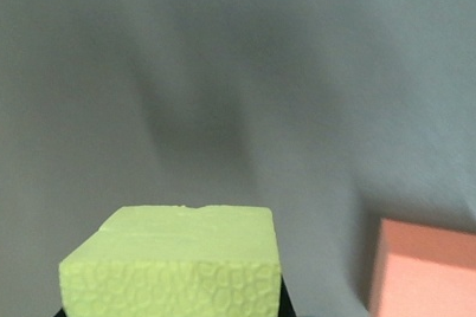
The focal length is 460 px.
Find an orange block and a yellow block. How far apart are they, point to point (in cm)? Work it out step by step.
Orange block: at (446, 290), depth ≈ 22.1 cm
Yellow block: at (171, 292), depth ≈ 11.9 cm
Gap across the image ≈ 12.9 cm
Depth gap = 22.1 - 11.9 = 10.2 cm
Total distance = sqrt(gap across the image^2 + depth gap^2) = sqrt(12.9^2 + 10.2^2) = 16.4 cm
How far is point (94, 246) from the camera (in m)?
0.13
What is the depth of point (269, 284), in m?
0.12
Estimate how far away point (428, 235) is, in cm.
25.7
